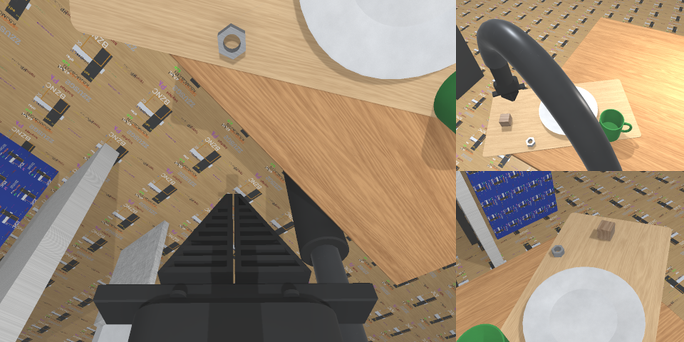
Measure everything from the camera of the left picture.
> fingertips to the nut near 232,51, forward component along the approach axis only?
27.5 centimetres.
